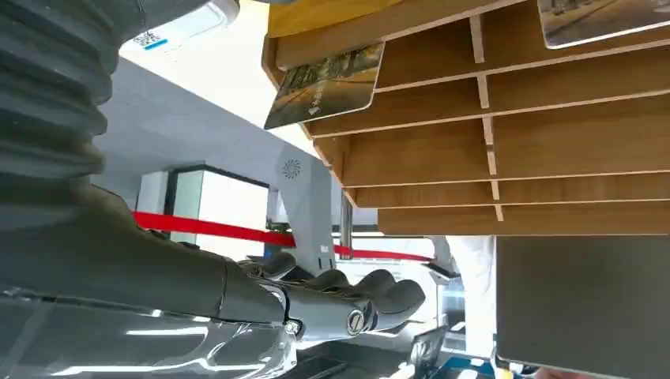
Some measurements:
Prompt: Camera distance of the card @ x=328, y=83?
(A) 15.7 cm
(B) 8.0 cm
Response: A

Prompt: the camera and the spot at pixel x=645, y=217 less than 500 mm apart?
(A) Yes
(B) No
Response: A

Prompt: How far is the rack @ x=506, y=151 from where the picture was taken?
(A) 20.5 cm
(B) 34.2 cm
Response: A

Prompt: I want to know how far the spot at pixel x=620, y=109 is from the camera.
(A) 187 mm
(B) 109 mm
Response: A

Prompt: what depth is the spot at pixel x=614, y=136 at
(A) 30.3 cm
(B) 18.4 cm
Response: B

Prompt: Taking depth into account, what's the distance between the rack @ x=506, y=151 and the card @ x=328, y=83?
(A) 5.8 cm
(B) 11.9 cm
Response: B

